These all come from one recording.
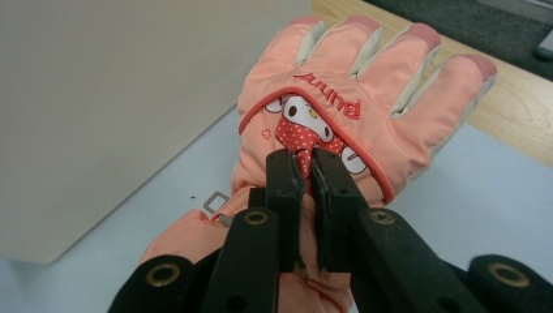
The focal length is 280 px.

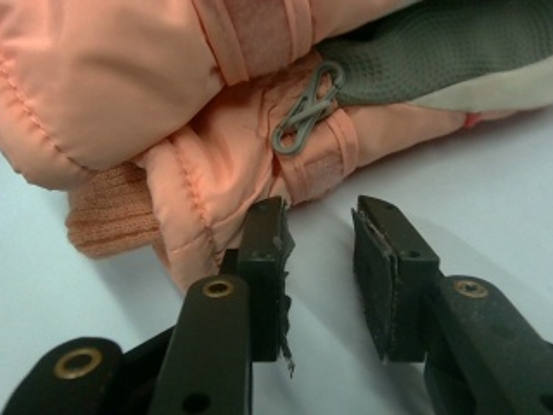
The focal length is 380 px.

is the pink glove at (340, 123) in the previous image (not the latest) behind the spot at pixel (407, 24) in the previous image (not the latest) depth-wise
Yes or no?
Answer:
No.
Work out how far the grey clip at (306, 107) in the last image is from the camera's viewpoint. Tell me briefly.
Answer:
11.7 centimetres.
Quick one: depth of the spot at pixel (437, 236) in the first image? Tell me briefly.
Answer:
That's 17.5 centimetres.
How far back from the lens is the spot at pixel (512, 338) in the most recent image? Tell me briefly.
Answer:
5.6 centimetres or so.
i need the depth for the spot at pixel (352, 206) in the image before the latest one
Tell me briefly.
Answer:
7.7 centimetres, roughly.
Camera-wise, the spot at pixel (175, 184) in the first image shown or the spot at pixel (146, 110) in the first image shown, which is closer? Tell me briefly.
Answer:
The spot at pixel (146, 110) in the first image shown is closest.
